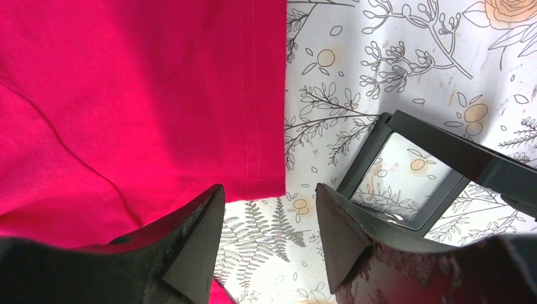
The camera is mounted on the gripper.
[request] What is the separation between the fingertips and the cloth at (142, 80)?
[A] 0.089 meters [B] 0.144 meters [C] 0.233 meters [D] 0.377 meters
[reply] [A]
